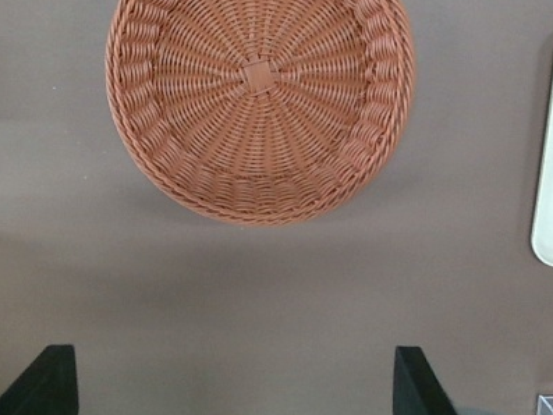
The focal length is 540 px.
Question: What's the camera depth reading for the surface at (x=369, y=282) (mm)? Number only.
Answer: 623

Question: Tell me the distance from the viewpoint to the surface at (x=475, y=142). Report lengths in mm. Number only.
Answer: 579

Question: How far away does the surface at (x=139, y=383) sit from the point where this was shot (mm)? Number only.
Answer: 659

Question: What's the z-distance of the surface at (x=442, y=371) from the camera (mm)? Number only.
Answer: 653

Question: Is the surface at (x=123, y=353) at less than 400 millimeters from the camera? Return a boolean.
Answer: false

